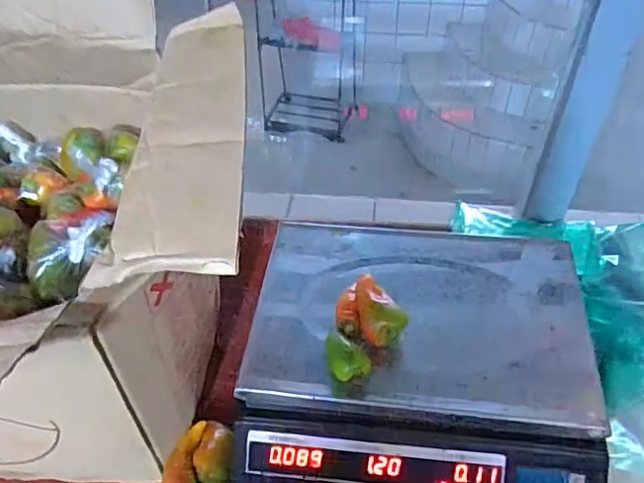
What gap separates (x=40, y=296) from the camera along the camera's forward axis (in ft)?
1.555

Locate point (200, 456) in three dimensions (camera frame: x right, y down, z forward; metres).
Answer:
(-0.122, 0.215, 0.554)

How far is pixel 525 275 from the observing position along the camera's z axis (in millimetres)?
602

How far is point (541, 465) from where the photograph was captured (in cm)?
49.5

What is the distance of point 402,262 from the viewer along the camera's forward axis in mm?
624

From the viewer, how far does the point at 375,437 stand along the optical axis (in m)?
0.518

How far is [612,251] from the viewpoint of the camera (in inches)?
26.78

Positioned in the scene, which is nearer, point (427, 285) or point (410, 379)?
point (410, 379)

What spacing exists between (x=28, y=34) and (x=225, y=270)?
15.14 inches

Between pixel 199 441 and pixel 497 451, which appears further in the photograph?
pixel 199 441

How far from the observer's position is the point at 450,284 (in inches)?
23.76

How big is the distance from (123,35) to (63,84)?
11.3cm

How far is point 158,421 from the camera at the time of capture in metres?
0.527

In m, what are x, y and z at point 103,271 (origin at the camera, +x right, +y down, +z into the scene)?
(-0.145, 0.020, 0.369)

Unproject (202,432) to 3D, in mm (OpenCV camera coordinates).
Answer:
(-126, 200, 581)

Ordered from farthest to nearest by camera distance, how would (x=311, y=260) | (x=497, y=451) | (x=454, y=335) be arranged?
(x=311, y=260)
(x=454, y=335)
(x=497, y=451)

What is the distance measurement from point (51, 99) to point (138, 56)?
13.7cm

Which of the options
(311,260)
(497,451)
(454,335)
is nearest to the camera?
(497,451)

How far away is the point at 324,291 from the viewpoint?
0.593m

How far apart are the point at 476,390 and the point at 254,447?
0.707 feet

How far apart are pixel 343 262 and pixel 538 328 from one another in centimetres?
21.3

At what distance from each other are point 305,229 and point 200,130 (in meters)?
0.215
